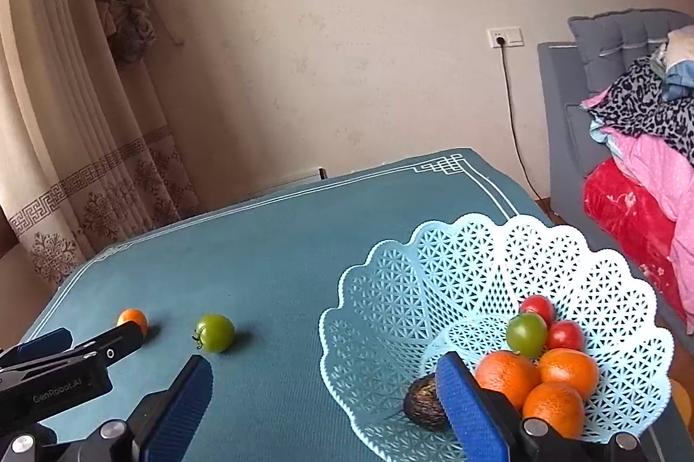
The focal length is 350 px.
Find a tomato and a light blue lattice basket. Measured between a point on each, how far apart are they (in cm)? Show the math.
Tomato: at (215, 332), depth ≈ 28.7 cm
Light blue lattice basket: at (446, 282), depth ≈ 25.8 cm
Gap in the image plane ≈ 19.4 cm
Depth gap = 28.7 - 25.8 = 2.9 cm
Total distance = √(gap in the image plane² + depth gap²) = √(19.4² + 2.9²) = 19.6 cm
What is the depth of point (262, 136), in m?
1.42
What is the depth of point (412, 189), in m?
0.46
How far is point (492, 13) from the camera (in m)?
1.08
